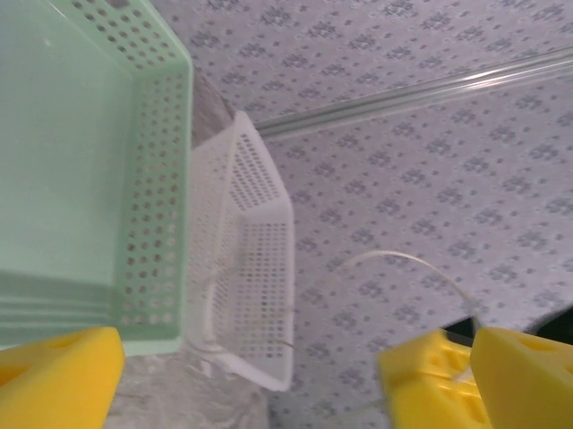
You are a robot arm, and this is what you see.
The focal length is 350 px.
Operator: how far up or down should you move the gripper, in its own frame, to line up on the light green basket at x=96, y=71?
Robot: 50 millimeters up
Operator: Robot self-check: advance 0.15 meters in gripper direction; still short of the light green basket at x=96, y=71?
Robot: yes
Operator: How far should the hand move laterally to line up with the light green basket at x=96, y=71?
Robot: 216 millimeters to the left
